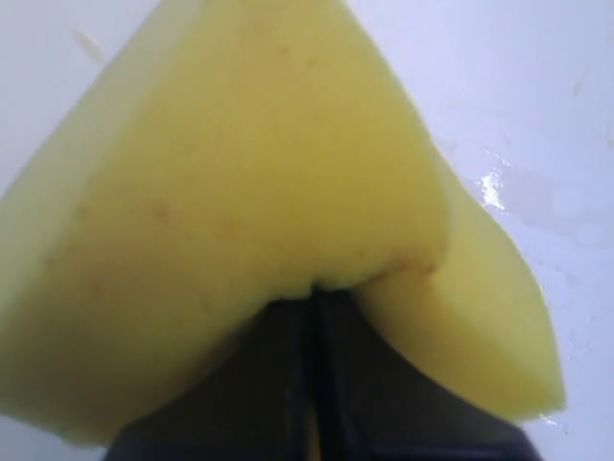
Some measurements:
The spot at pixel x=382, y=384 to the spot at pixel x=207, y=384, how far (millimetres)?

Roughly 26 millimeters.

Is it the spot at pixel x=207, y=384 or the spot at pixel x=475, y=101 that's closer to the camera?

That would be the spot at pixel x=207, y=384.

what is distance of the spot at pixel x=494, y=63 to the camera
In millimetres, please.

It's roughly 128 millimeters from the lens.

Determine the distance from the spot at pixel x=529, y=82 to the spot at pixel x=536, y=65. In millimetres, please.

Somewhere around 4 millimeters.

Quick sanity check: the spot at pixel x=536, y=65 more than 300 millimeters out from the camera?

no

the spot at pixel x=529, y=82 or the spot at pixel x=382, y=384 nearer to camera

The spot at pixel x=382, y=384 is closer.

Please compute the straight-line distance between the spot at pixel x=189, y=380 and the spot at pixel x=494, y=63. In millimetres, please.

roughly 115 millimeters

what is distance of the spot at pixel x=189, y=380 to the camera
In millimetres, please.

Its depth is about 121 millimeters.

